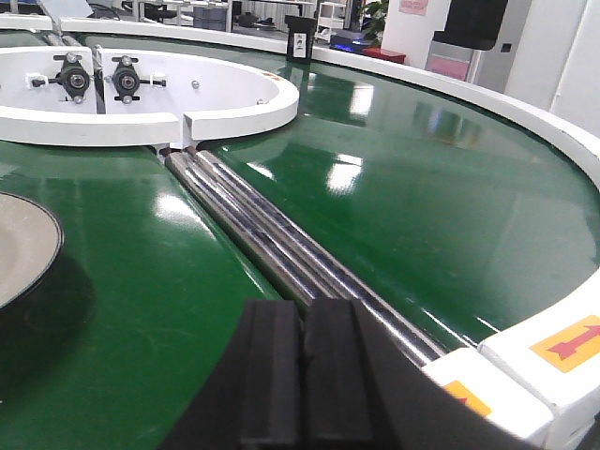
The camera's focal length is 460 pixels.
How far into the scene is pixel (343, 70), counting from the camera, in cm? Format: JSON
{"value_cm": 140.0}
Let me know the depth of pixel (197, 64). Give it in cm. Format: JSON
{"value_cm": 110.3}
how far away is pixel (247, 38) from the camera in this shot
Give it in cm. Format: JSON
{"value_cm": 161.9}
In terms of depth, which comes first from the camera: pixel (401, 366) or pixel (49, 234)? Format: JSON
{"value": "pixel (401, 366)"}
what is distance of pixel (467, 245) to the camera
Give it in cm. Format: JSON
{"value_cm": 49.0}
